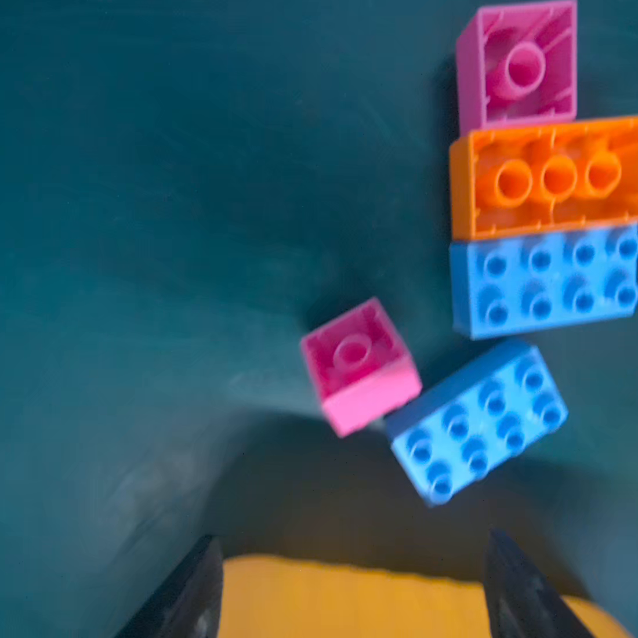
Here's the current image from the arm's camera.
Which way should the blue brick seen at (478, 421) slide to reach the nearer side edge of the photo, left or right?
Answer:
right
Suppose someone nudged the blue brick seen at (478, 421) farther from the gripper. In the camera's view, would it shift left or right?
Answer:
right
